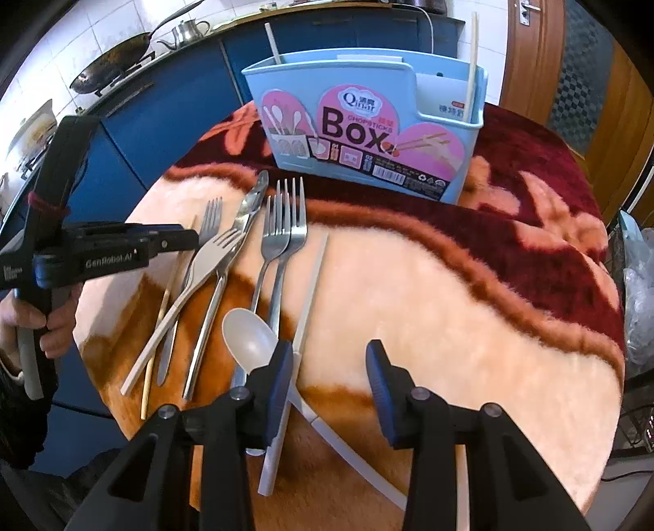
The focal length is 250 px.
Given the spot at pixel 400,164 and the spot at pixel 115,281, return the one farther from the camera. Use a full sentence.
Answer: Looking at the spot at pixel 400,164 and the spot at pixel 115,281, the one further back is the spot at pixel 115,281.
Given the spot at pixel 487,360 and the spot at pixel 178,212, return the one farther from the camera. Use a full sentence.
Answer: Looking at the spot at pixel 487,360 and the spot at pixel 178,212, the one further back is the spot at pixel 178,212.
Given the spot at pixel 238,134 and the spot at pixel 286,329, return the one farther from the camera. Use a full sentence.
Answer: Looking at the spot at pixel 238,134 and the spot at pixel 286,329, the one further back is the spot at pixel 238,134.
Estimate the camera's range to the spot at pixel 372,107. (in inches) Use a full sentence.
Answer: The spot at pixel 372,107 appears at a camera distance of 5.4 in.
